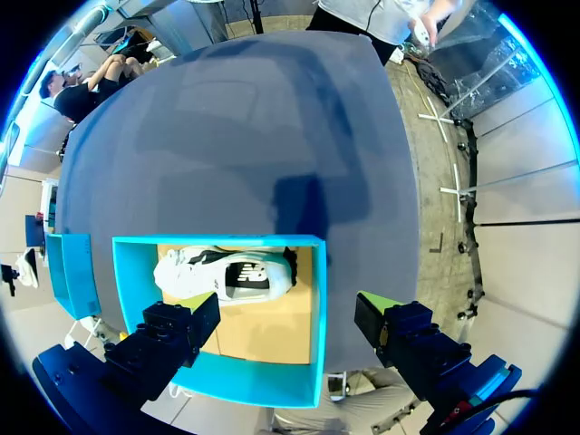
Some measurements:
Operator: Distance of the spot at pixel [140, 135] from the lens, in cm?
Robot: 40.2 centimeters
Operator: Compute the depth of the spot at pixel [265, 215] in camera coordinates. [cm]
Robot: 36.8 centimeters
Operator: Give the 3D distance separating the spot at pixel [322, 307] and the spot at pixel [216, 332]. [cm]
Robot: 28.8 centimeters
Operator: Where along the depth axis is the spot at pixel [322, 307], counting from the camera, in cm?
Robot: 21.7 centimeters
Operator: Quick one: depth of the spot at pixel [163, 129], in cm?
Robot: 39.6 centimeters
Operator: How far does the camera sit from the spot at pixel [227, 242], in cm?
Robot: 22.6 centimeters
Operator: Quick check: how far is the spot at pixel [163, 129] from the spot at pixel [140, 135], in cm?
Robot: 10.1 centimeters
